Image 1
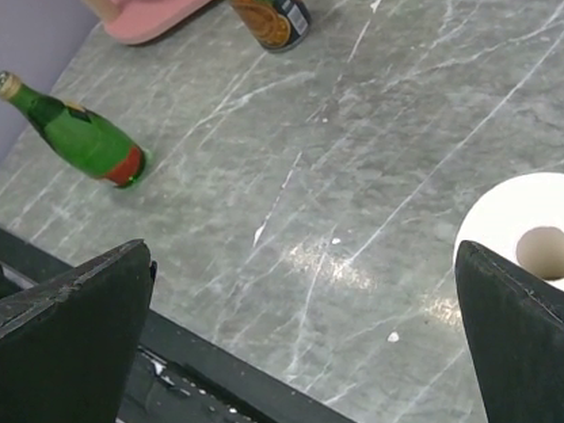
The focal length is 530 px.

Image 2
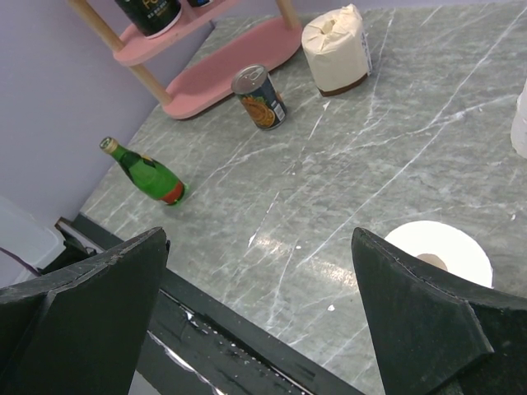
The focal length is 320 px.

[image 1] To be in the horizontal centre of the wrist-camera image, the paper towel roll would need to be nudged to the left.
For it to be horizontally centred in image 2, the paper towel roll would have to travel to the left.
